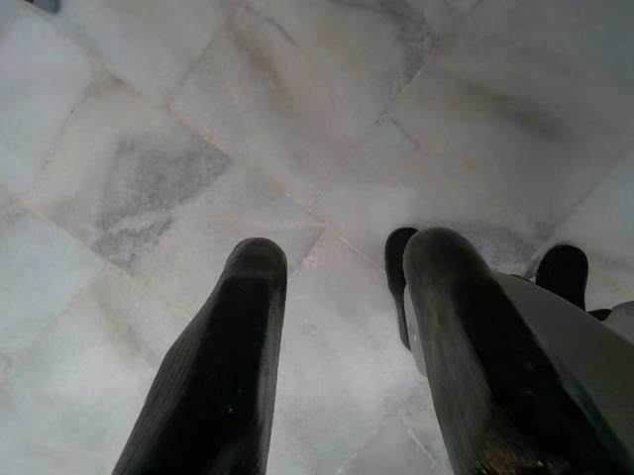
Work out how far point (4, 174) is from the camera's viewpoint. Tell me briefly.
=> The depth of point (4, 174) is 0.646 m.
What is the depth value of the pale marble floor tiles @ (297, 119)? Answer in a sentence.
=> In camera coordinates, the pale marble floor tiles @ (297, 119) have a depth of 0.626 m.
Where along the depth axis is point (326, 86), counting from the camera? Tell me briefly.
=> The camera is separated from point (326, 86) by 0.622 m.
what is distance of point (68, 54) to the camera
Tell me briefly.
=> Point (68, 54) lies at roughly 0.631 m from the camera.
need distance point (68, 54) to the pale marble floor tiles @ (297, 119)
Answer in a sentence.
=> The direct distance between point (68, 54) and the pale marble floor tiles @ (297, 119) works out to 0.375 m.
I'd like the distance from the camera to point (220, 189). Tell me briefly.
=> The photo places point (220, 189) at a depth of 0.636 m.
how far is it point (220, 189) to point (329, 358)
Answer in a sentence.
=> A string stretched from point (220, 189) to point (329, 358) would measure 0.320 m.
